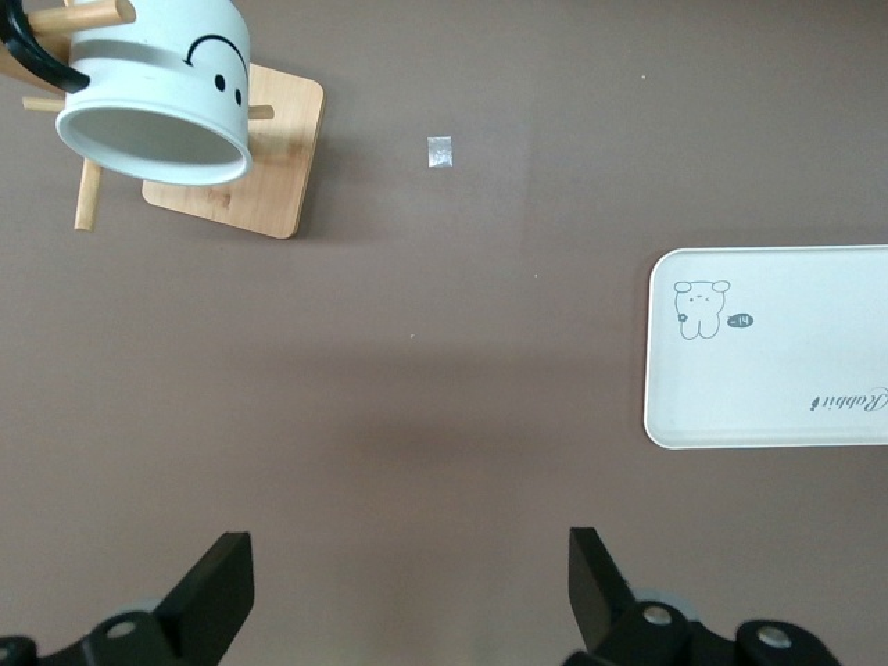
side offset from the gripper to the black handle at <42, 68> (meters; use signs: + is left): +0.18
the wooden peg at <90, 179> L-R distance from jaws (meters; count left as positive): +0.21
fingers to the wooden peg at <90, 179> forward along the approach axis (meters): 0.17
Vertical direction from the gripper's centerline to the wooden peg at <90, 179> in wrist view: up
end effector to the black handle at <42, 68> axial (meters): 0.10
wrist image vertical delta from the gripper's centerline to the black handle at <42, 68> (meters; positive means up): +0.18
